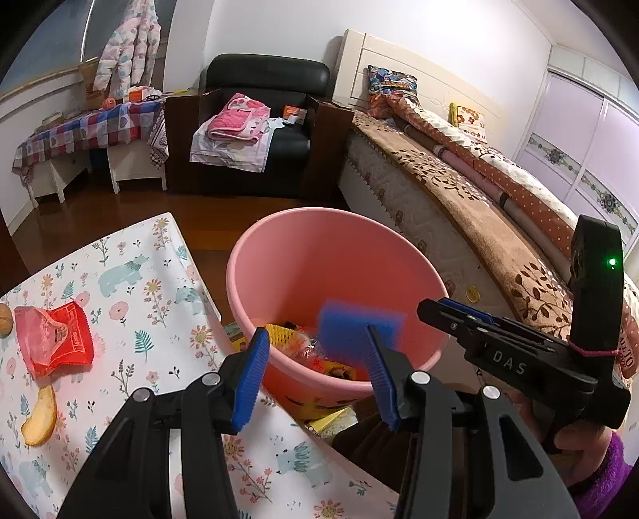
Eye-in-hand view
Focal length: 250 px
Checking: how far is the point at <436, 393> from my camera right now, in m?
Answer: 0.066 meters.
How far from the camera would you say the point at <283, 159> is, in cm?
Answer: 106.7 centimeters.
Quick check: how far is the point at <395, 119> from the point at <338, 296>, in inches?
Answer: 50.1 inches.
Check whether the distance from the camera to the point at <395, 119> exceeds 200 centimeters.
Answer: No.
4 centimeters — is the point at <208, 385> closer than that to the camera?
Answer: No.
